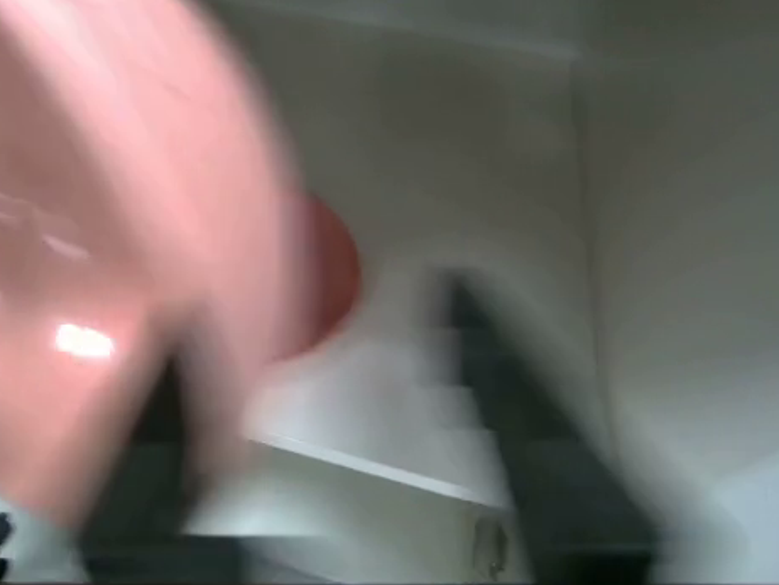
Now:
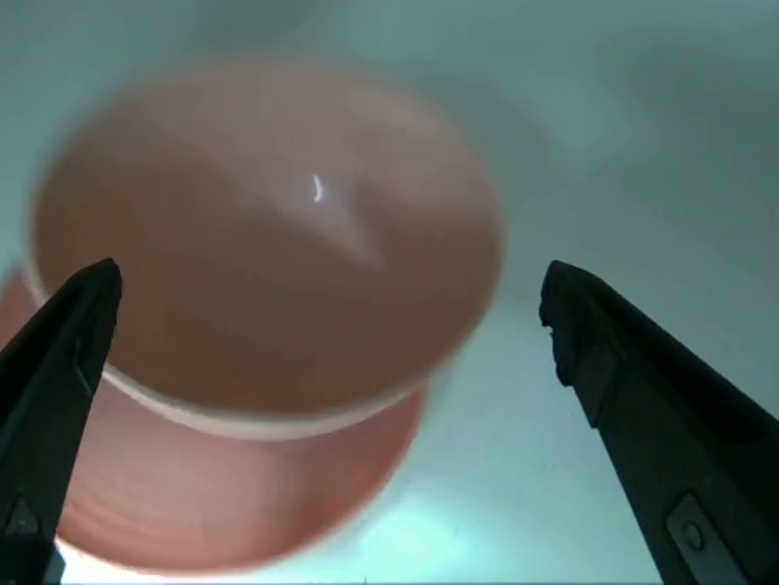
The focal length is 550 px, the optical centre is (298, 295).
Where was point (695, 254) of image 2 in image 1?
[503, 211]
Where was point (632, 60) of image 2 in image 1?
[472, 106]
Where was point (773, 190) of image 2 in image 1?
[547, 175]
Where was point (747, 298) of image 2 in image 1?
[529, 231]
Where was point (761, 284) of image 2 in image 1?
[537, 224]
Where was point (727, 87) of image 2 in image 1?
[526, 119]
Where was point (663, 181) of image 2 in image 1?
[487, 175]
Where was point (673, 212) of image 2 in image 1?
[492, 190]
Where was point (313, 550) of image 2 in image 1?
[312, 363]
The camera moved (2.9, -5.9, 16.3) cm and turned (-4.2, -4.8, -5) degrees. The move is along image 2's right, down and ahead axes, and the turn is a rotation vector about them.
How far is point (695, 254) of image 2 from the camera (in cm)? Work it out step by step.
Match in image 1: (503, 211)
Lens distortion: small
Without the rotation = (503, 211) rotated by (4.2, 4.8, 5) degrees = (569, 187)
Parallax in x = 569 - 695 = -126 px
Pixels from centre = 569 - 298 = 271 px
Depth = (focal length · move right - pixels from centre · move ahead) / parallax = (550 · 2.9 - 271 · 16.3) / (-126) = (1595 - 4417.3) / (-126) = -2822.3 / (-126) = 22.4 cm
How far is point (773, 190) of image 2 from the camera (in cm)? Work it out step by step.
Match in image 1: (547, 175)
Lens distortion: small
Without the rotation = (547, 175) rotated by (4.2, 4.8, 5) degrees = (622, 152)
Parallax in x = 622 - 773 = -151 px
Pixels from centre = 622 - 298 = 324 px
Depth = (focal length · move right - pixels from centre · move ahead) / parallax = (550 · 2.9 - 324 · 16.3) / (-151) = (1595 - 5281.2) / (-151) = -3686.2 / (-151) = 24.4 cm
